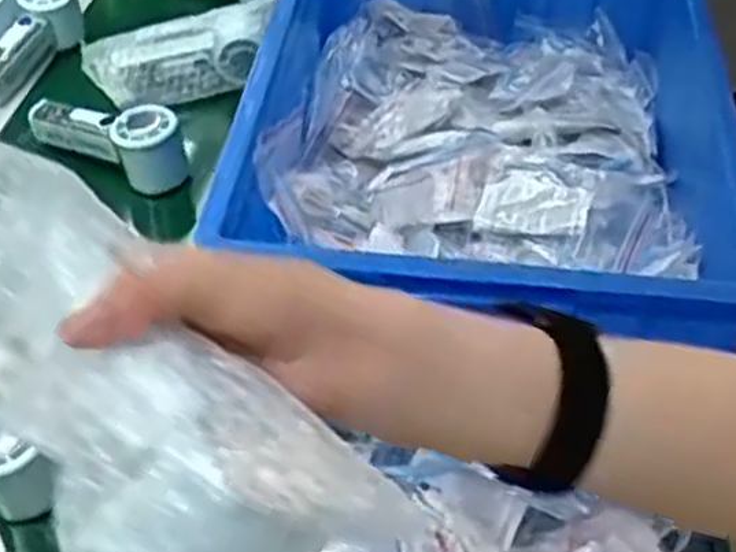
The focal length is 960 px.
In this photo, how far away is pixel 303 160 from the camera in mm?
772

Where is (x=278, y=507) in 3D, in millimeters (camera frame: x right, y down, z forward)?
(-25, 66, 276)

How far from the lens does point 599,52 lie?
0.882 m

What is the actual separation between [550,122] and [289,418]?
0.534 m

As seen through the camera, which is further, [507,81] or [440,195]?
[507,81]

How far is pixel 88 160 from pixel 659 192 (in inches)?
19.56

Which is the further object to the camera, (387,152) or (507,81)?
(507,81)

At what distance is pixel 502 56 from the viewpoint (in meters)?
0.893

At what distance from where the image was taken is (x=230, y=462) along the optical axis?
10.83 inches

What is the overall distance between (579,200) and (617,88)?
0.605 feet

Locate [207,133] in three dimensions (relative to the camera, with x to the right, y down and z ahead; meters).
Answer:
(-0.160, -0.143, 0.959)

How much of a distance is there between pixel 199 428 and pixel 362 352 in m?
0.071

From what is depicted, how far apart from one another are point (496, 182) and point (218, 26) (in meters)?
0.362

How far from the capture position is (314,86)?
791mm

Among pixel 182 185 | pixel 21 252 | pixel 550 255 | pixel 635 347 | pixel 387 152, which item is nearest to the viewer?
pixel 21 252

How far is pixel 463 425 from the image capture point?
1.156 ft

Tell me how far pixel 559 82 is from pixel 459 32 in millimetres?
133

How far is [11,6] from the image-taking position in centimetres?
96.2

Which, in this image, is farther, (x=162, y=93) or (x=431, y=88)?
(x=162, y=93)

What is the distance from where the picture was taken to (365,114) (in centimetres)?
78.8

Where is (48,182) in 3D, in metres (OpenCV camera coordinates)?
(-0.106, -0.031, 0.321)

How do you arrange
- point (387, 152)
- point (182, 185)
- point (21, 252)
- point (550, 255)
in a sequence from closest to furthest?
point (21, 252) < point (550, 255) < point (387, 152) < point (182, 185)

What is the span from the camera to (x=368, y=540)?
1.899ft
